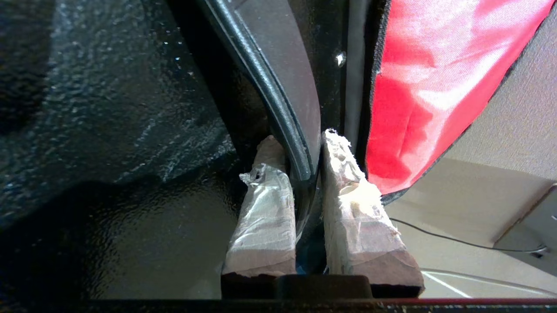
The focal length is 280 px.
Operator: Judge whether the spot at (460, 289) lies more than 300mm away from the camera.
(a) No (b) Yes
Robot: (b)
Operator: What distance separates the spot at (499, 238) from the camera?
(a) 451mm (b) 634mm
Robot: (a)
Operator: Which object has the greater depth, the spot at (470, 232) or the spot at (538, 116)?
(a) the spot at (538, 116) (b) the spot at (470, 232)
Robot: (b)
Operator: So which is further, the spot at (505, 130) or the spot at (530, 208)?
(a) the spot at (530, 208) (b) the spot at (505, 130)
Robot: (a)
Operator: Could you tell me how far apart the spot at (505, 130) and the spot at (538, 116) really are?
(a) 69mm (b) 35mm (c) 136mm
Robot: (b)
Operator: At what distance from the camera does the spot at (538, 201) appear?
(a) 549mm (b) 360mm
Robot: (b)
